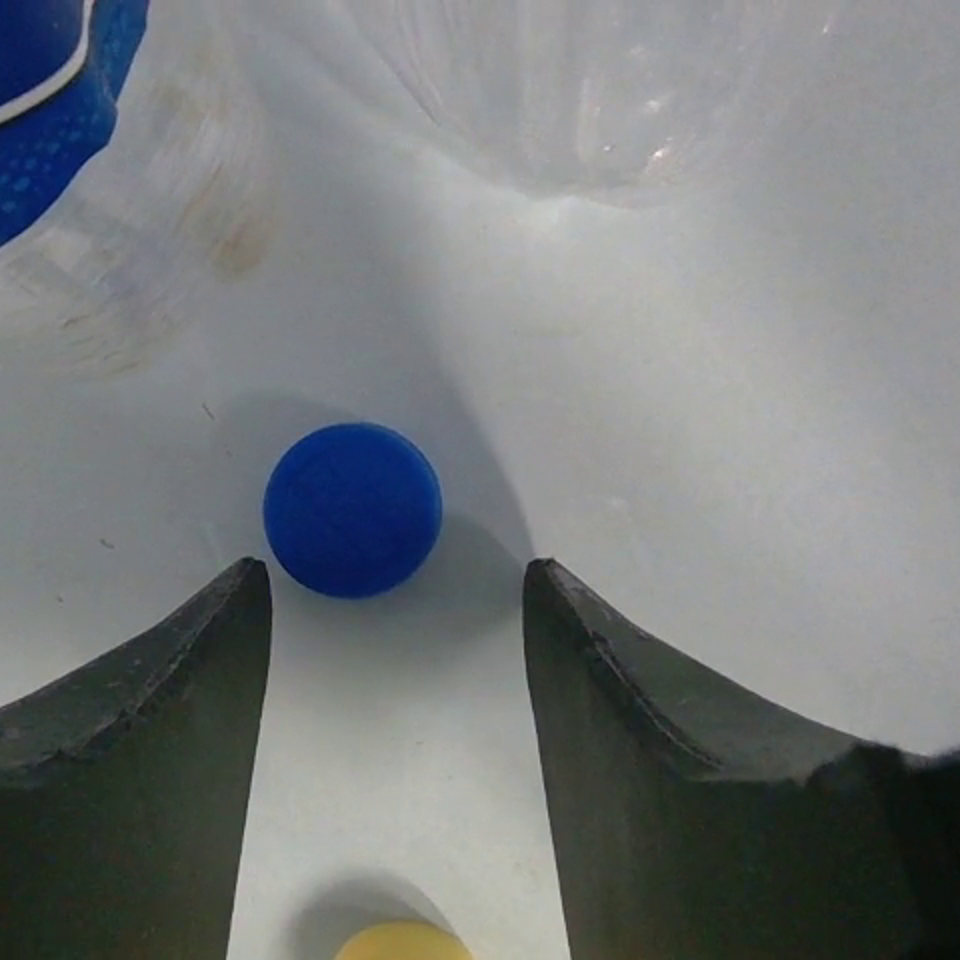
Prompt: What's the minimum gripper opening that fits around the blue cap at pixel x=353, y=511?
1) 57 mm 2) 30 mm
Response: 2

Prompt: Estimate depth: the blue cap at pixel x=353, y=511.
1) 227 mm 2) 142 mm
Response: 2

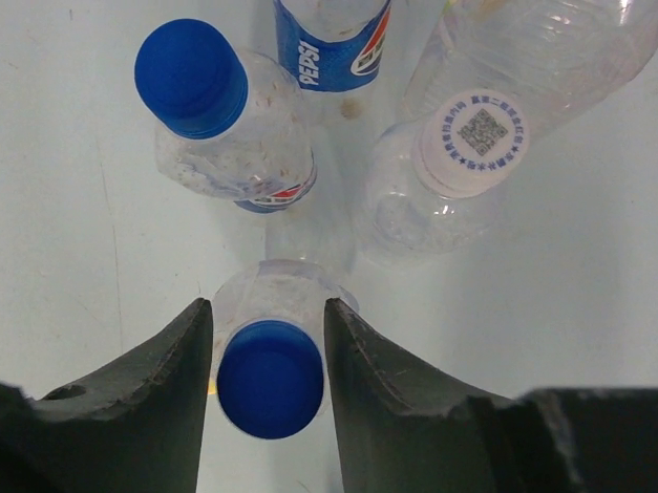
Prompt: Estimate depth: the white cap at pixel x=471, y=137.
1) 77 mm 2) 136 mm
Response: 2

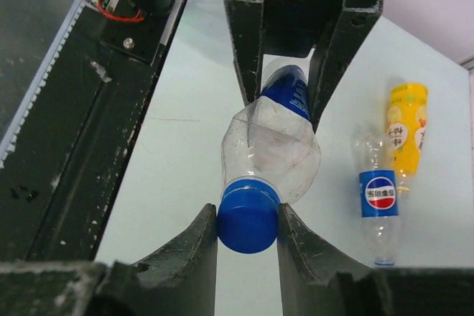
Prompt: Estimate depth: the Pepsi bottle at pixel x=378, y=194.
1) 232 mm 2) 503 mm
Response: 2

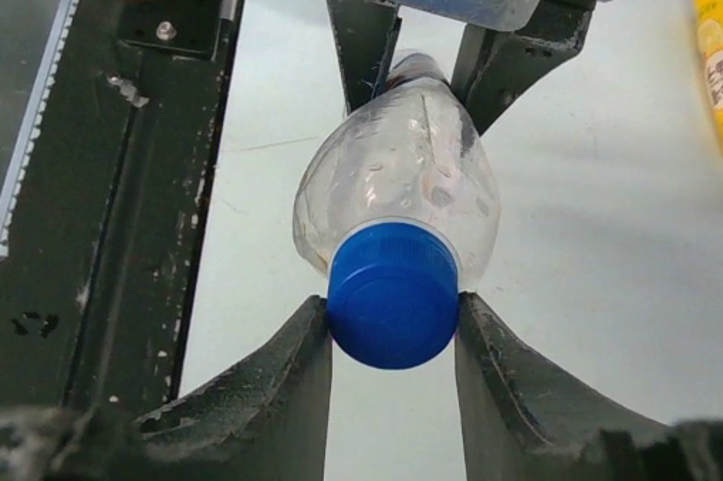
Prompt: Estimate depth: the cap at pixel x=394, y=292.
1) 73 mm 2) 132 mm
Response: 2

